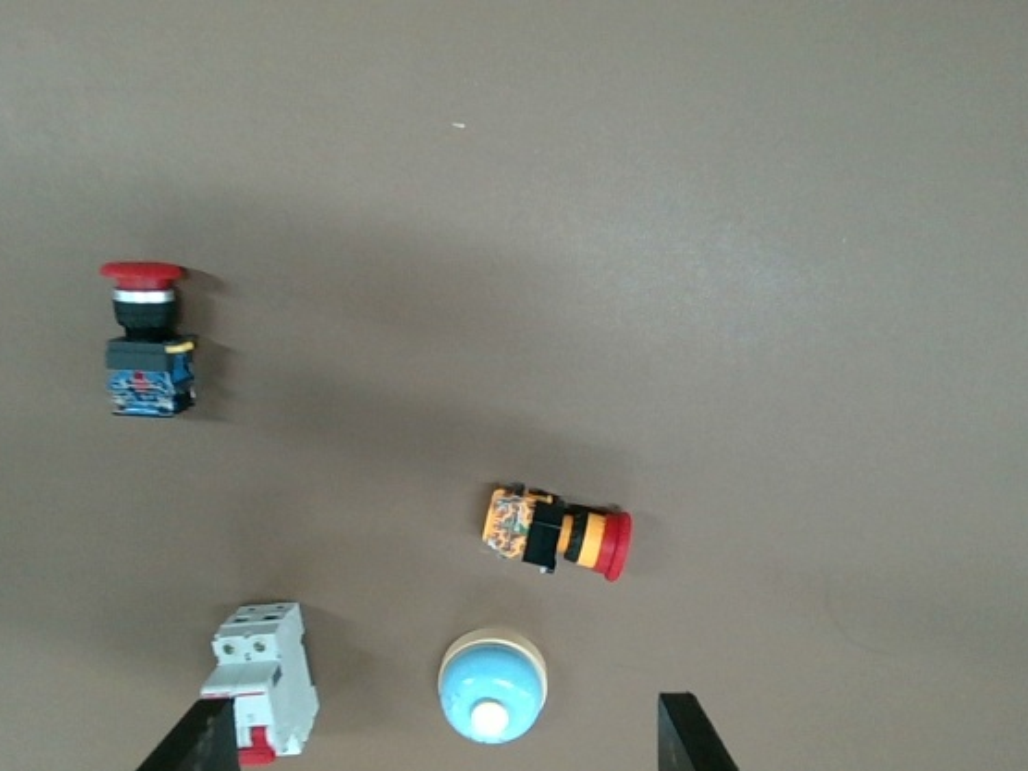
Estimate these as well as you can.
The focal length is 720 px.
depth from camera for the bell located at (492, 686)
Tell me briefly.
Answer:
The camera is separated from the bell located at (492, 686) by 39.6 cm.
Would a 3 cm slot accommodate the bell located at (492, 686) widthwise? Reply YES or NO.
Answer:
NO.
